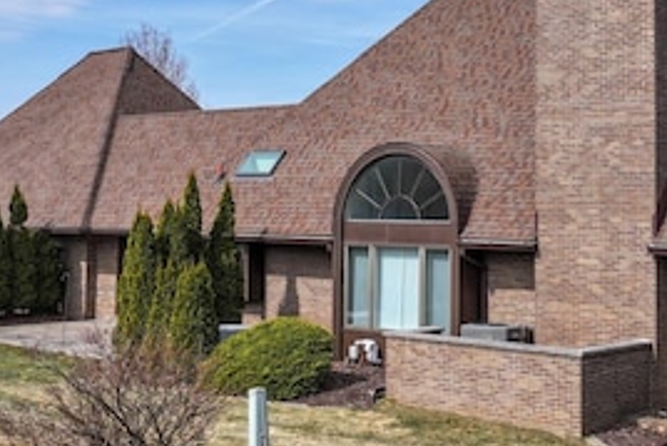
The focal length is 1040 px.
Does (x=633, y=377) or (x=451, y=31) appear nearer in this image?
(x=633, y=377)

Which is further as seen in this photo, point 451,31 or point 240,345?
point 451,31

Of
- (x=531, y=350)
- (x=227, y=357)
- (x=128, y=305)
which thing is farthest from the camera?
(x=128, y=305)

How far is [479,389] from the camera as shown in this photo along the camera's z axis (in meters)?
16.0

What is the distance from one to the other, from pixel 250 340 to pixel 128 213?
9.73 metres

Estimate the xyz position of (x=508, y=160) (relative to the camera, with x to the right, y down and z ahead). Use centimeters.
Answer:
(333, -118, 1962)

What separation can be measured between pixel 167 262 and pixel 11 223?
8105 mm

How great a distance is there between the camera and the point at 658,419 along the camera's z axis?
16.1 m

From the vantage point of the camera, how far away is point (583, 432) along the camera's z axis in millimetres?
14931

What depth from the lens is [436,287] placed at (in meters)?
19.6

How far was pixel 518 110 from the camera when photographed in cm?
2028

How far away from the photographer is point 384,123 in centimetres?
2237

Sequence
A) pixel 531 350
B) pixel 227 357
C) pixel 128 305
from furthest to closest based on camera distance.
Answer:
pixel 128 305 → pixel 227 357 → pixel 531 350

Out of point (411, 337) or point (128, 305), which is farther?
point (128, 305)

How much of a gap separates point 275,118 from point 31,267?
7.40m

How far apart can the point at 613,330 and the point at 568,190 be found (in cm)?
244

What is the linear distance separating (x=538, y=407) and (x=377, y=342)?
5.28 m

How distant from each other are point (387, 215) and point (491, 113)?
2976 mm

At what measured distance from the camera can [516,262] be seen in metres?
18.8

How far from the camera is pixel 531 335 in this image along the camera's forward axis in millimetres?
18435

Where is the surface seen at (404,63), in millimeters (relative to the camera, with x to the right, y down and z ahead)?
(1599, -3584, 23232)

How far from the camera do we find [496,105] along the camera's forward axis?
67.9ft

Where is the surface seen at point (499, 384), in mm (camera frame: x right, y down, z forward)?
(2488, 2407, 15760)
